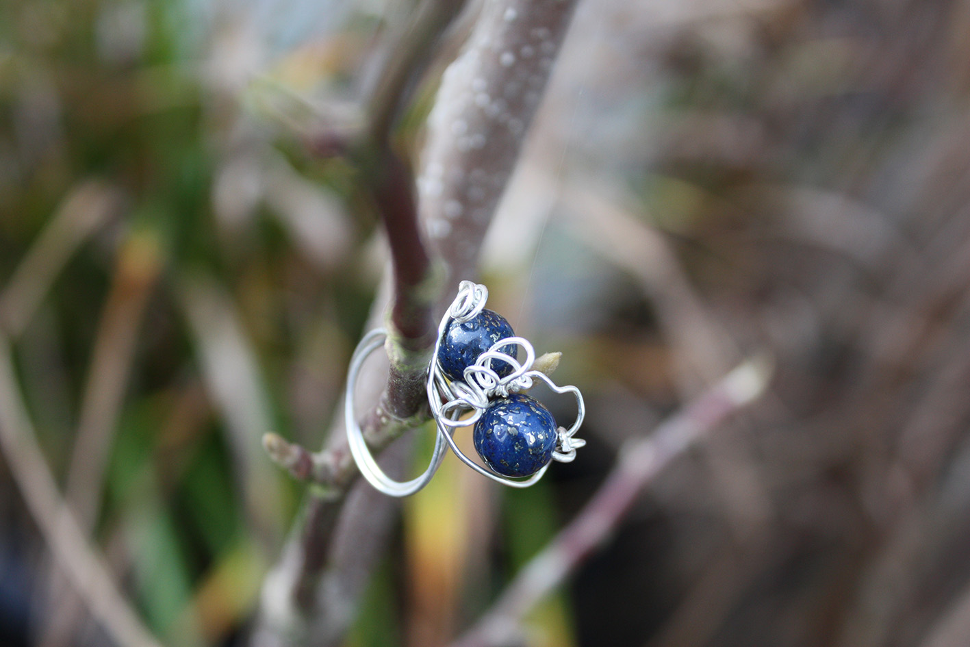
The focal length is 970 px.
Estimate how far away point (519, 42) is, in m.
0.154
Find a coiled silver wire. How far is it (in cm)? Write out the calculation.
Location: (458, 400)
Opposite edges: (347, 430), (574, 386)
Size in the image = sqrt((574 - 347)^2 + (430 - 386)^2) = 231 px
True size: about 2.8 cm
Depth = focal length * true size / size in the image = 970 * 2.8 / 231 = 11.8 cm
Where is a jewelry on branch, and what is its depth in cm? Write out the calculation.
Location: (476, 400)
Opposite edges: (350, 361), (585, 442)
Size in the image = sqrt((585 - 350)^2 + (442 - 361)^2) = 249 px
True size: about 2.9 cm
Depth = focal length * true size / size in the image = 970 * 2.9 / 249 = 11.3 cm
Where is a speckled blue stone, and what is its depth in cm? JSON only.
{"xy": [515, 435], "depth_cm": 11.3}
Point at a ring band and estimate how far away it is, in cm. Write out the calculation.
Location: (357, 433)
Opposite edges: (355, 349), (402, 495)
Size in the image = sqrt((402 - 355)^2 + (495 - 349)^2) = 153 px
True size: about 2.0 cm
Depth = focal length * true size / size in the image = 970 * 2.0 / 153 = 12.7 cm
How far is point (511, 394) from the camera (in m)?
0.118
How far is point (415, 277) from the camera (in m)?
0.112
